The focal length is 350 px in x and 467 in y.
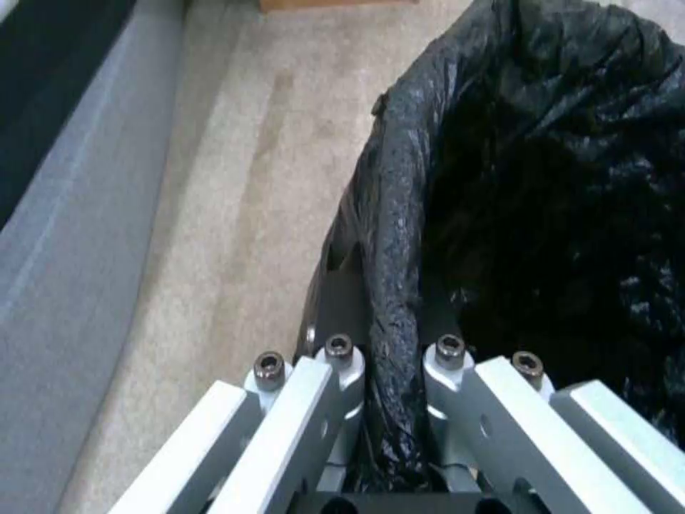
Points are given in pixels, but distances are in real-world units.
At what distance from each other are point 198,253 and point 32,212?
21.5 centimetres

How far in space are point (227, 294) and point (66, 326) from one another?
0.196 meters

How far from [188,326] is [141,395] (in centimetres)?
9.0

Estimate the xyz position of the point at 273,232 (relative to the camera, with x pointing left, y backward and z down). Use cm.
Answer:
(11.8, -57.5, -3.5)

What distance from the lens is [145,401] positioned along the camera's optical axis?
0.472 meters

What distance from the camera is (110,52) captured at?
51.7 centimetres

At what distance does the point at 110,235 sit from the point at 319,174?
32.5cm

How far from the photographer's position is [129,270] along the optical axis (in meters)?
0.524

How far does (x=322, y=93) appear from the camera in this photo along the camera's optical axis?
718 mm

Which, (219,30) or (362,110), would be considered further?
(219,30)

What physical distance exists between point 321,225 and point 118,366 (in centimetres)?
33.5

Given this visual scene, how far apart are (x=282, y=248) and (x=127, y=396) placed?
26.6 centimetres

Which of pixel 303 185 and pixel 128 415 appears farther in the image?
pixel 303 185

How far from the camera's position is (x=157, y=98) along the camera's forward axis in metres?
0.655

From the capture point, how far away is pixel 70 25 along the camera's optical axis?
0.434m

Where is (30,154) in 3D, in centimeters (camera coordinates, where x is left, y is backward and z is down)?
(36.1, -39.6, -9.1)

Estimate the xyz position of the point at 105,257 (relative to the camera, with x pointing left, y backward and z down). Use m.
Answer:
(0.329, -0.474, -0.003)

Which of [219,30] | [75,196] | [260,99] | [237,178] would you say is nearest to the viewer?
[75,196]

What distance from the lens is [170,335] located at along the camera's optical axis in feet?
1.677

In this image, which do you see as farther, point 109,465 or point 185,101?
point 185,101

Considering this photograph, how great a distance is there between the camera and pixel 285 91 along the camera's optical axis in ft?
2.407

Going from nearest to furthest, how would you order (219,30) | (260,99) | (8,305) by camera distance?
(8,305) → (260,99) → (219,30)

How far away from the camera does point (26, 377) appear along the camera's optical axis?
368mm
